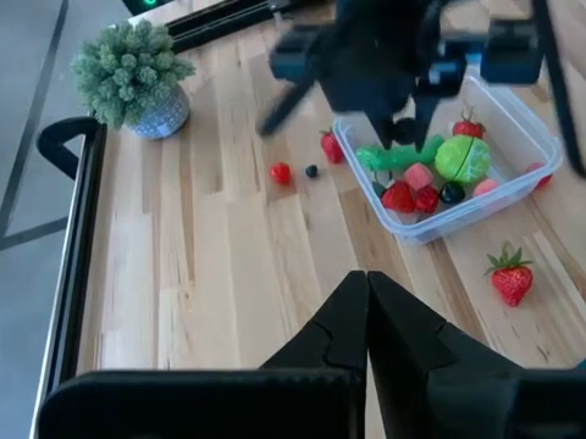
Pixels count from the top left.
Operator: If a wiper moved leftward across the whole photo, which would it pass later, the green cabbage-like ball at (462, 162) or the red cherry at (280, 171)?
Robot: the red cherry
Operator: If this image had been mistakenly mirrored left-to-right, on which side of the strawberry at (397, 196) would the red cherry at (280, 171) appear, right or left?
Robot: right
